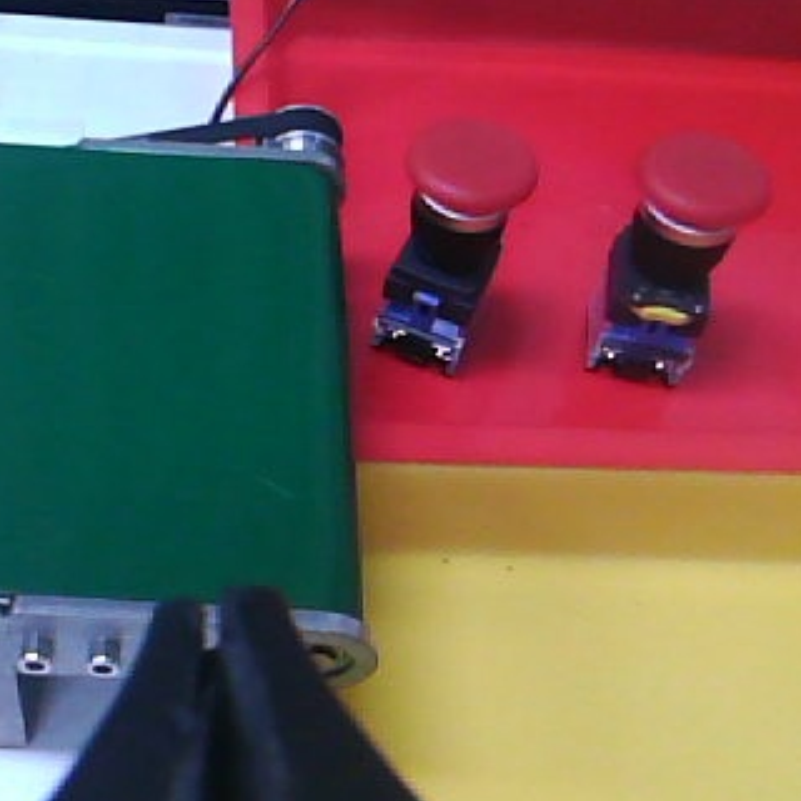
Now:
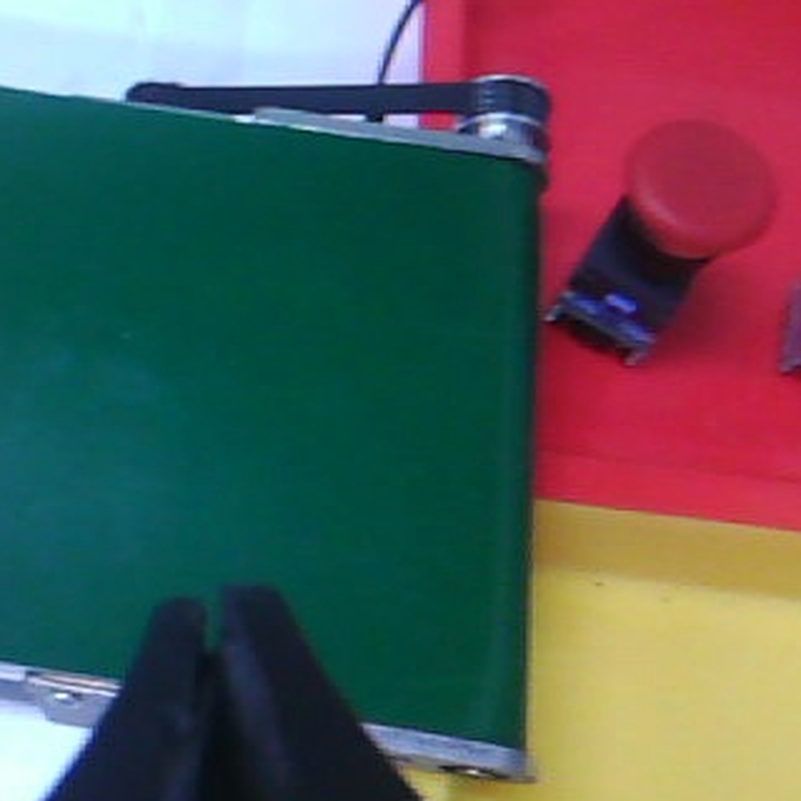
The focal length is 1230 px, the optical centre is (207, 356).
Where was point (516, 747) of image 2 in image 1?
[353, 615]
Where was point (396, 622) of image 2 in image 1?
[228, 520]
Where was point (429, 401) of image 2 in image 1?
[247, 343]
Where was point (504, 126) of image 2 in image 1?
[303, 141]
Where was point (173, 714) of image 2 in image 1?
on the gripper
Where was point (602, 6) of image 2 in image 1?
[395, 113]
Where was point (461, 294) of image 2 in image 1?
[271, 261]
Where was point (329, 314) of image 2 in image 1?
[151, 282]
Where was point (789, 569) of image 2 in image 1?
[621, 519]
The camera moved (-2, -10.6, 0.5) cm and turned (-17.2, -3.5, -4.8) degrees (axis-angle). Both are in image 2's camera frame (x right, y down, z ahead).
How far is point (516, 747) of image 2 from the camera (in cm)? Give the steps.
Same point in image 1: (353, 615)
Lens distortion: small
Corrected for the turn = (353, 615) rotated by (17.2, 3.5, 4.8) degrees = (420, 257)
Parallax in y = 257 − 747 = -490 px
Pixels from centre = 257 − 356 = -99 px
Depth = (focal length × move down − pixels from centre × move ahead) / parallax = (1230 × (-10.6) − (-99) × 0.5) / (-490) = (-13038 − (-49.5)) / (-490) = -12988.5 / (-490) = 26.5 cm
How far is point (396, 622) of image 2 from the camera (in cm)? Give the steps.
Same point in image 1: (228, 520)
Lens distortion: small
Corrected for the turn = (228, 520) rotated by (17.2, 3.5, 4.8) degrees = (306, 153)
Parallax in y = 153 − 622 = -469 px
Pixels from centre = 153 − 356 = -203 px
Depth = (focal length × move down − pixels from centre × move ahead) / parallax = (1230 × (-10.6) − (-203) × 0.5) / (-469) = (-13038 − (-101.5)) / (-469) = -12936.5 / (-469) = 27.6 cm
